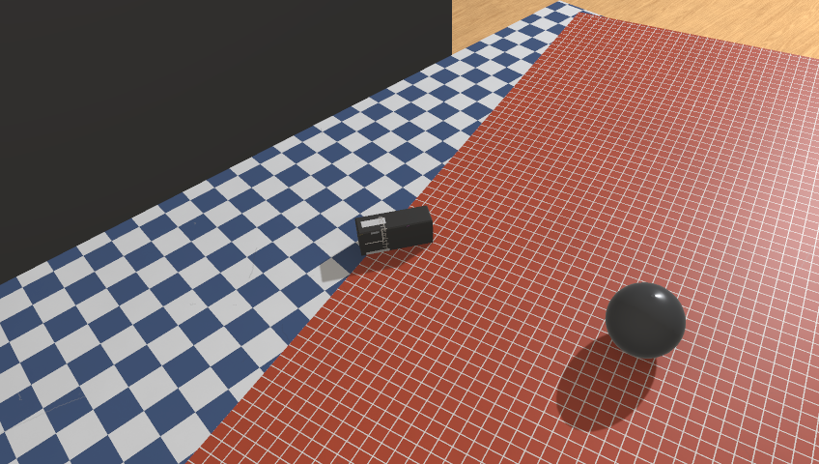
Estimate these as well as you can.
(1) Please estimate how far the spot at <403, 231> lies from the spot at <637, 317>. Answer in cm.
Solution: 16 cm
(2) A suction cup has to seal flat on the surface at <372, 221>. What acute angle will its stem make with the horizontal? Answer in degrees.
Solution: 90 degrees
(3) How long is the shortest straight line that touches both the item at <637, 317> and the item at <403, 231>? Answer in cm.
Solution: 13 cm
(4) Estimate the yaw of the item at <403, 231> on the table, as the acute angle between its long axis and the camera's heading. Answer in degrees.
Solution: 81 degrees
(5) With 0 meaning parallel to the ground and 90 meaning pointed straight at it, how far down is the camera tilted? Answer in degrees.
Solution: 44 degrees
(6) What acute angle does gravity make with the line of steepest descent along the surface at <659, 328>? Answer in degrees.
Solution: 41 degrees
